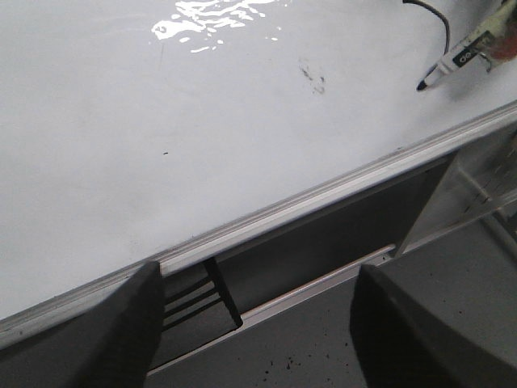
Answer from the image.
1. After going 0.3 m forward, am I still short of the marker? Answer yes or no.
no
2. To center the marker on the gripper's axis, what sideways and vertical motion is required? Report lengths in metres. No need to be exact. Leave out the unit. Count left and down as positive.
(-0.16, -0.07)
